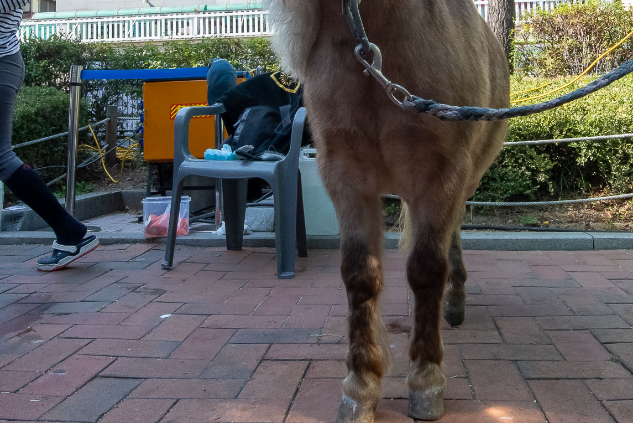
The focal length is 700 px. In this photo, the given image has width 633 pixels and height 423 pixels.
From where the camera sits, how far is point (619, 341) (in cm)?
290

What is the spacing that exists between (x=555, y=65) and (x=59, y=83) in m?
7.94

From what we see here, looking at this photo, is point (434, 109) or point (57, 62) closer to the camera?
point (434, 109)

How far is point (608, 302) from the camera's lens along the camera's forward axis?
3.52 meters

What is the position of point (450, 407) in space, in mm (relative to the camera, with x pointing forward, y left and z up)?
(2343, -434, -602)

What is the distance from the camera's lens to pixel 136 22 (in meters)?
21.8

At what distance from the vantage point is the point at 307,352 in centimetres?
289

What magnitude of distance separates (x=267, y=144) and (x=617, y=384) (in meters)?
2.72

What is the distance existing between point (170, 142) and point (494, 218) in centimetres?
295

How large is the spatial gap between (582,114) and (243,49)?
599 centimetres

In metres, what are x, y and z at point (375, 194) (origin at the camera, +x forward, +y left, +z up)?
(2.36, -0.20, 0.07)

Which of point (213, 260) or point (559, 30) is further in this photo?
point (559, 30)

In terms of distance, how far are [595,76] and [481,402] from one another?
27.2 feet

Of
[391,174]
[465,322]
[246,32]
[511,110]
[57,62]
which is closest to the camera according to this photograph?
[511,110]

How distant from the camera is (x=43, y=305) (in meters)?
3.63

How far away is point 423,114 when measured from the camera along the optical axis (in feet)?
6.92

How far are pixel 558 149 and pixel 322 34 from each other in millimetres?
4419

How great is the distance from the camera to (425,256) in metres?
2.29

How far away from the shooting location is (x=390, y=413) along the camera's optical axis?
2307 mm

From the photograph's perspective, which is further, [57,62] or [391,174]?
[57,62]

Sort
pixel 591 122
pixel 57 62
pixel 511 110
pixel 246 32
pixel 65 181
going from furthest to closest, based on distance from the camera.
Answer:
pixel 246 32, pixel 57 62, pixel 65 181, pixel 591 122, pixel 511 110

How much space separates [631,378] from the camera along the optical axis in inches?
98.2

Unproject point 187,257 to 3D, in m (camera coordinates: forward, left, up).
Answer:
(4.86, 0.85, -0.27)
